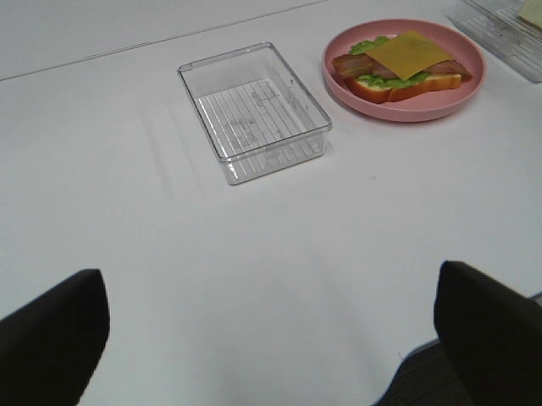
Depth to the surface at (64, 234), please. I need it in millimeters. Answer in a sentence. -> Measured from the camera, the surface at (64, 234) is 440 millimeters away.
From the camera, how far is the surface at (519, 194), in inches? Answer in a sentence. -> Measured from the camera, the surface at (519, 194) is 17.4 inches away.
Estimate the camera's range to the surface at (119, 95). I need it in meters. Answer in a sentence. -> The depth of the surface at (119, 95) is 0.593 meters.
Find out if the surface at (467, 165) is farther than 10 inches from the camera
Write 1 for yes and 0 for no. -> 1
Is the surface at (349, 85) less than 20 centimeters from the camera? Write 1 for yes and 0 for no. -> 0
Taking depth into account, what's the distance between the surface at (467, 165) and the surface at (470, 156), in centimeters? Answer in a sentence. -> The distance of the surface at (467, 165) from the surface at (470, 156) is about 1.5 centimeters.
